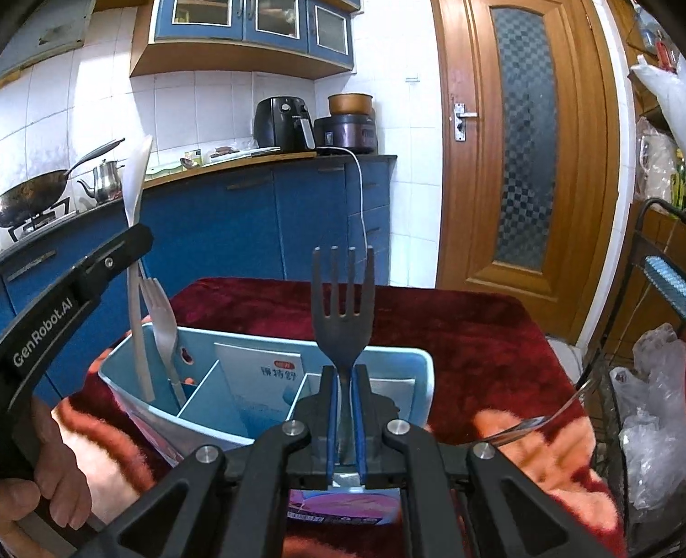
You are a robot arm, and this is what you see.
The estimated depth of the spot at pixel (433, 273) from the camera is 148.9 cm.
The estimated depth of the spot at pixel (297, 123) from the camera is 102.7 cm.
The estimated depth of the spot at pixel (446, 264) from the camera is 132.5 cm.
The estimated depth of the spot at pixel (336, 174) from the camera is 107.7 cm.
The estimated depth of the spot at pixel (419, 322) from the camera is 33.2 cm.
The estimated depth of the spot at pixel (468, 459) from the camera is 6.1 cm.
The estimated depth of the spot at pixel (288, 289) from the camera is 42.1 cm.
